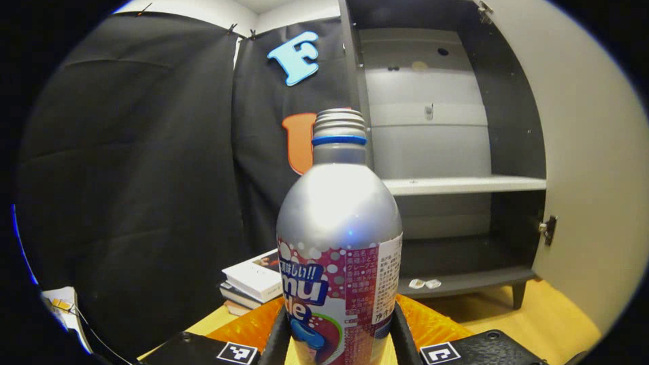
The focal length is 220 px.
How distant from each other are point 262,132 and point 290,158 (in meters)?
0.186

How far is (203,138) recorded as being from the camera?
761mm

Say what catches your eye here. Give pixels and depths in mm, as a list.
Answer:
- bottle (338, 253): 75 mm

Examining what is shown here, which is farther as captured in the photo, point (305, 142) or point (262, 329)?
point (305, 142)

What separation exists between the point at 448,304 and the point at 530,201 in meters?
0.325

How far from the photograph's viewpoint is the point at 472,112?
493 millimetres

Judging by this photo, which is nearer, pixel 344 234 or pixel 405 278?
pixel 344 234

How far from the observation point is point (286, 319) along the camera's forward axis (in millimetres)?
97

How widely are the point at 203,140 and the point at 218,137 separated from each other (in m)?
0.075

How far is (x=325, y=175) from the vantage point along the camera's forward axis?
0.095m

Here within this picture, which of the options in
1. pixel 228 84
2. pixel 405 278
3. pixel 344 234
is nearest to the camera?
pixel 344 234

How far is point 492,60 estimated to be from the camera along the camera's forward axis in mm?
353

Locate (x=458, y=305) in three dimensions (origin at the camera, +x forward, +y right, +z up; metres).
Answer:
(0.354, 0.306, -0.319)

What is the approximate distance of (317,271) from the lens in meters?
0.077

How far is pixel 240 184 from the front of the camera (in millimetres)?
881

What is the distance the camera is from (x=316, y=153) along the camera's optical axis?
104 mm

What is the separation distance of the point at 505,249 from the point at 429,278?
9.22 inches

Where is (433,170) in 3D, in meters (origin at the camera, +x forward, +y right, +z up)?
(0.540, 0.296, 0.043)
